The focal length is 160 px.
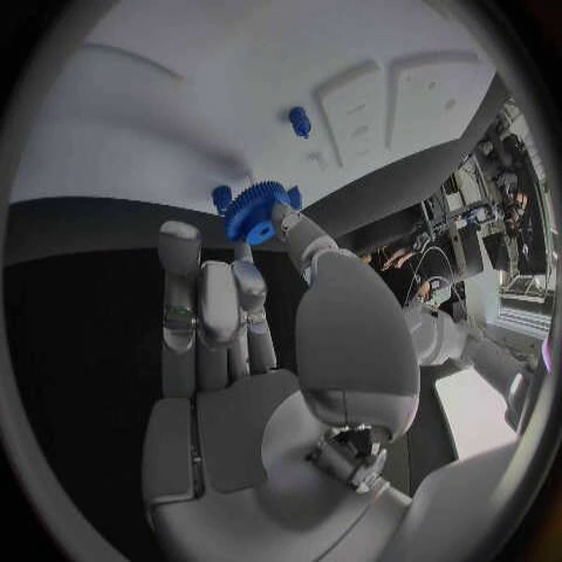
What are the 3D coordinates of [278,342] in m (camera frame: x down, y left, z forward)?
(0.302, -0.011, 0.947)

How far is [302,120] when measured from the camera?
0.303ft

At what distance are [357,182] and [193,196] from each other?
10.17 inches

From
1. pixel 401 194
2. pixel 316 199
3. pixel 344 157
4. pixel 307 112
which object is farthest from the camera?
pixel 401 194

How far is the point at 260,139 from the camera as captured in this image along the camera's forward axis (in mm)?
114

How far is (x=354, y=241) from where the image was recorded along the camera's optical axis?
1272 mm

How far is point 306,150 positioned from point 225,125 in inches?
3.32

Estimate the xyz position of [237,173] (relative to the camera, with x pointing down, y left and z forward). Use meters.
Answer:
(-0.087, 0.039, 0.144)

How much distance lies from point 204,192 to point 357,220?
48.3 centimetres

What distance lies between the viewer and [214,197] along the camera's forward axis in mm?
154

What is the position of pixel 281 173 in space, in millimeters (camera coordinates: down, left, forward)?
(-98, -6, 166)

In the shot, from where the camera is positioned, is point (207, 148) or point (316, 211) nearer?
point (207, 148)

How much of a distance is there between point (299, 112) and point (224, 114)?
0.178 feet

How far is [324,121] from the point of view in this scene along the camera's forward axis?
0.350ft

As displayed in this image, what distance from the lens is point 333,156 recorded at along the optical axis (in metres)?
0.154

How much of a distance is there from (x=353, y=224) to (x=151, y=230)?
56.2cm

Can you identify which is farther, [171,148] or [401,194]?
[401,194]

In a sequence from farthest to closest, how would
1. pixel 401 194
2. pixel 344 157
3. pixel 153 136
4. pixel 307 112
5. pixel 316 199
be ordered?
pixel 401 194, pixel 316 199, pixel 344 157, pixel 307 112, pixel 153 136

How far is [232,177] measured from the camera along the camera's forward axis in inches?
5.75

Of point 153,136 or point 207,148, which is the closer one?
point 153,136

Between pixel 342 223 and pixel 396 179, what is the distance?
0.222 m

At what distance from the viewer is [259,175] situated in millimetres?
156

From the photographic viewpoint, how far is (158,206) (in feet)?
0.463
